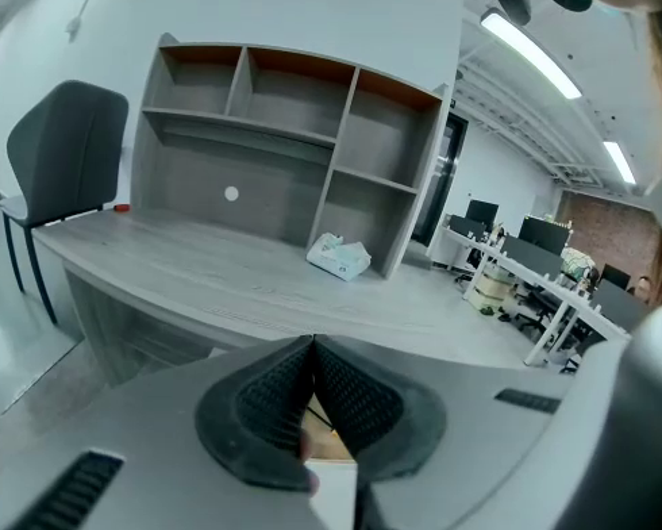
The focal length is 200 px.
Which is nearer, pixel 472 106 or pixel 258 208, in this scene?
pixel 258 208

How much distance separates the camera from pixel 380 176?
618mm

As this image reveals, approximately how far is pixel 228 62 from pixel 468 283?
13.274 feet

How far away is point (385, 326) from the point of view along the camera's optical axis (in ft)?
1.347

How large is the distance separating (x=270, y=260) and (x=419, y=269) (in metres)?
3.113

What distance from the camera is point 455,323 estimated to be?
1.966m

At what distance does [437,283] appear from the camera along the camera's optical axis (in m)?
2.873

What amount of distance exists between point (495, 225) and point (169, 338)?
3498 millimetres

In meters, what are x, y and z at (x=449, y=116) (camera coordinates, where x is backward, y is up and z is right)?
(-2.584, 2.296, 1.992)

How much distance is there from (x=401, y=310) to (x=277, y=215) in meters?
0.473

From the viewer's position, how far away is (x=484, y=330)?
6.446 feet

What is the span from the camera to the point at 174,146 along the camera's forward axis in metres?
0.511

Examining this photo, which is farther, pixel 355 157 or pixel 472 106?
pixel 472 106

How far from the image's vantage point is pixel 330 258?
0.553 m

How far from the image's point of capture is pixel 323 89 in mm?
488

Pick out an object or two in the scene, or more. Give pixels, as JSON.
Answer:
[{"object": "shelf hutch", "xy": [277, 137]}]

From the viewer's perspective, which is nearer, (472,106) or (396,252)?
(396,252)

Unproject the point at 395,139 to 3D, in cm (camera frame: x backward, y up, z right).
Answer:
(-56.9, 39.1, 21.4)
